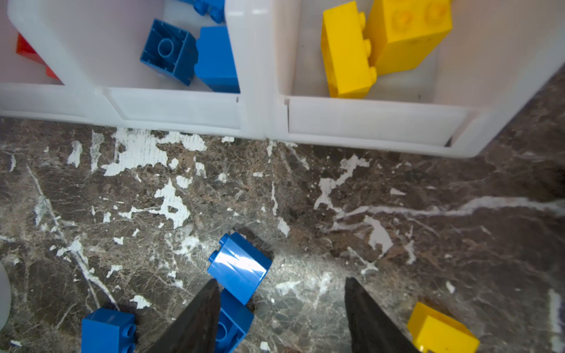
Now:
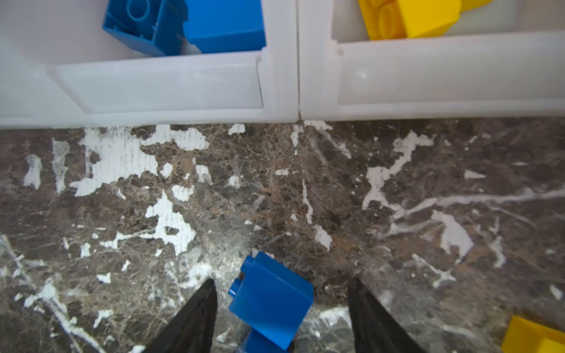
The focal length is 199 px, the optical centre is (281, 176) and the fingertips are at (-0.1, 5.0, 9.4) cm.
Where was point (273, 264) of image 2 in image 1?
[244, 243]
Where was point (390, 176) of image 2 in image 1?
[336, 186]
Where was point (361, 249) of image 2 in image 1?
[310, 239]
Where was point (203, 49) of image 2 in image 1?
[206, 83]
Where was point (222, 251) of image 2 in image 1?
[208, 229]
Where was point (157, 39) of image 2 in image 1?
[176, 72]
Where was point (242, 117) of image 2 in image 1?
[228, 133]
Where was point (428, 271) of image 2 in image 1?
[358, 261]
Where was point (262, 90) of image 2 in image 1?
[239, 119]
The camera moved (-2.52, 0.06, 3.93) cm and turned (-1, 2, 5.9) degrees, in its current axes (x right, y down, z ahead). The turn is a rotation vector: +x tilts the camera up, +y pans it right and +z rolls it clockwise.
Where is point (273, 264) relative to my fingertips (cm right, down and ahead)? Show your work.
In image 1: (244, 243)
Lens distortion: small
Without the rotation = (244, 243) rotated by (1, -2, -5.9) degrees = (244, 243)
Parallax in x = 244 - 273 = -29 px
Pixels from centre = 244 - 281 = -37 px
Depth = (focal length · move right - pixels from centre · move ahead) / parallax = (199 · (-2.52) - (-37) · 3.93) / (-29) = (-501.48 - (-145.41)) / (-29) = -356.07 / (-29) = 12.3 cm
Right of the camera ≈ -0.5 cm
Down from the camera ≈ 5.1 cm
Offset = (right, down, depth) - fingertips = (-0.5, 5.1, 12.3) - (-0.1, 5.0, 9.4) = (-0.4, 0.1, 2.9) cm
Between the fingers? no
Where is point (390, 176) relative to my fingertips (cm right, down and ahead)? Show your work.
In image 1: (336, 186)
Lens distortion: small
Without the rotation = (336, 186) rotated by (1, -2, -5.9) degrees = (329, 177)
Parallax in x = 329 - 390 = -61 px
Pixels from centre = 329 - 281 = 48 px
Depth = (focal length · move right - pixels from centre · move ahead) / parallax = (199 · (-2.52) - 48 · 3.93) / (-61) = (-501.48 - 188.64) / (-61) = -690.12 / (-61) = 11.3 cm
Right of the camera = (x - centre x) · depth / focal length = (390 - 281) · 11.3 / 199 = 6.2 cm
Down from the camera = (y - centre y) · depth / focal length = (176 - 176) · 11.3 / 199 = 0.0 cm
Offset = (right, down, depth) - fingertips = (6.2, 0.0, 11.3) - (-0.1, 5.0, 9.4) = (6.3, -5.0, 1.9) cm
Between the fingers? no
